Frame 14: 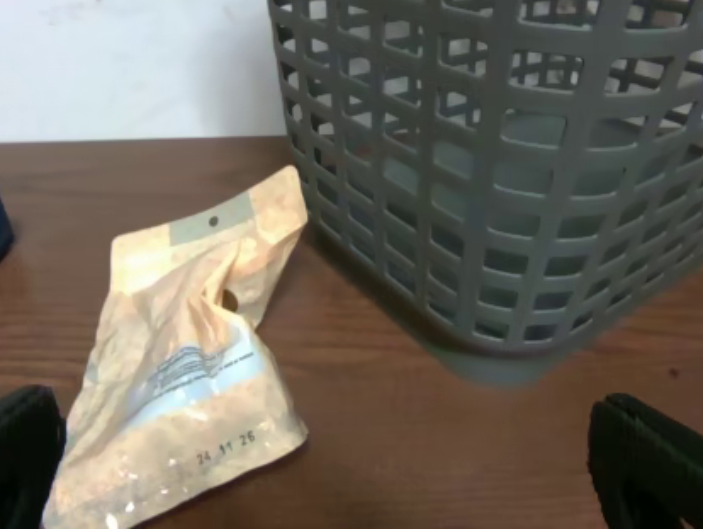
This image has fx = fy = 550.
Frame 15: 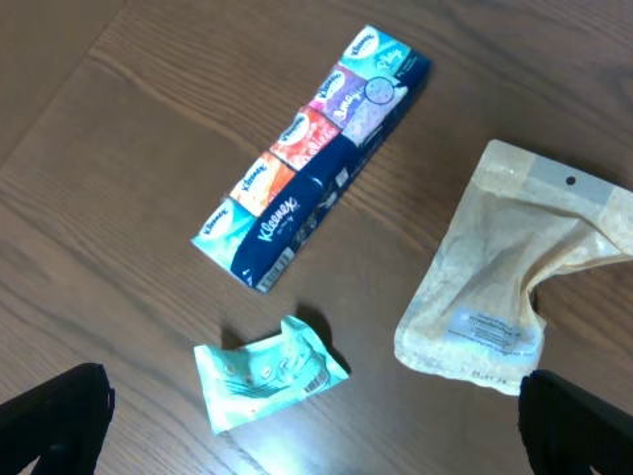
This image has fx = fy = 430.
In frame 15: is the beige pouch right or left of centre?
Right.
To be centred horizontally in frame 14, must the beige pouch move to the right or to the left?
Right.
